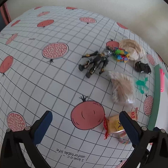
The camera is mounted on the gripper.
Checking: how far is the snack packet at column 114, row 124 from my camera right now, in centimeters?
14.1 cm

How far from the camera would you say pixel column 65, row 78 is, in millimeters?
181 mm

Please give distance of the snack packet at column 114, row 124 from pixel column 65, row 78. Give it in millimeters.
150 mm

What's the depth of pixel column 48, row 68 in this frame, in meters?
0.182 m

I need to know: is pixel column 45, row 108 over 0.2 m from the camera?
No

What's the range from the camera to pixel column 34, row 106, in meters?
0.152 m

